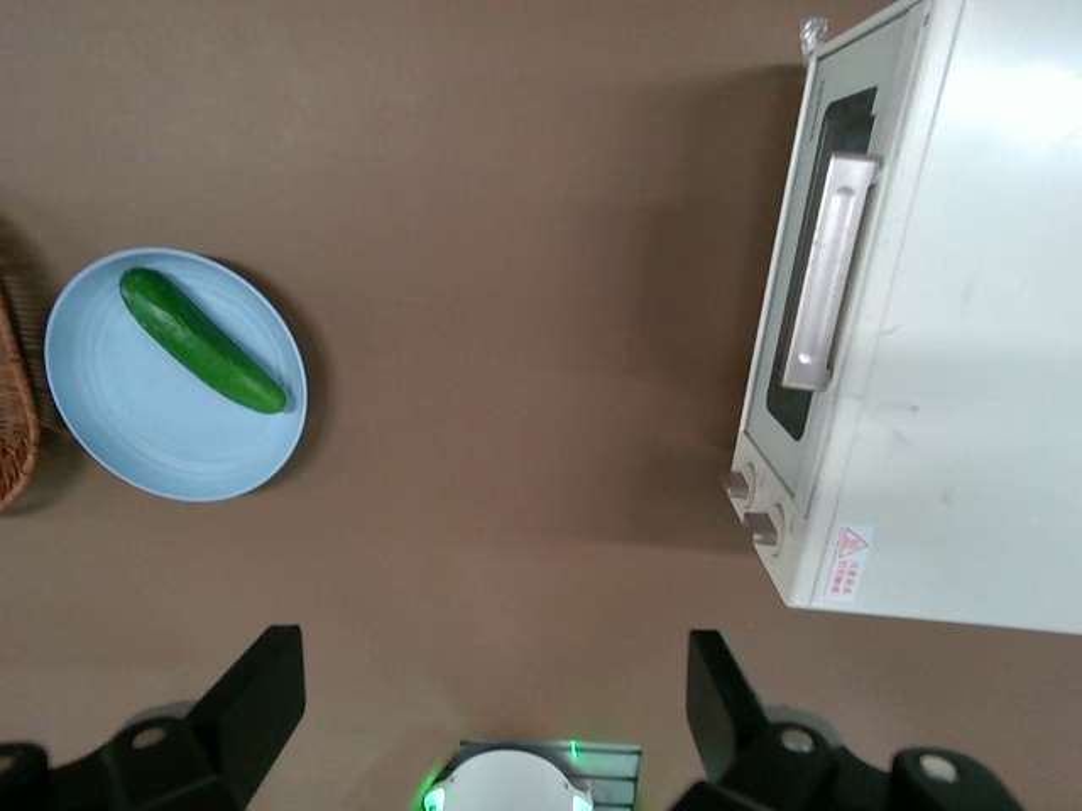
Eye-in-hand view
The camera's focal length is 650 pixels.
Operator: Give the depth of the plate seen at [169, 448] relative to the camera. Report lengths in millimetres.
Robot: 601
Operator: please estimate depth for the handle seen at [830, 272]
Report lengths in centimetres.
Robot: 36.7
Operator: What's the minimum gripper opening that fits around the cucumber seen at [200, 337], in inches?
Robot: 1.6
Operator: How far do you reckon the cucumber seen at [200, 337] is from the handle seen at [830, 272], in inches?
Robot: 18.9
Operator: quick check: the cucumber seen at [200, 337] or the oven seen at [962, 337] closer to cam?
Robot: oven
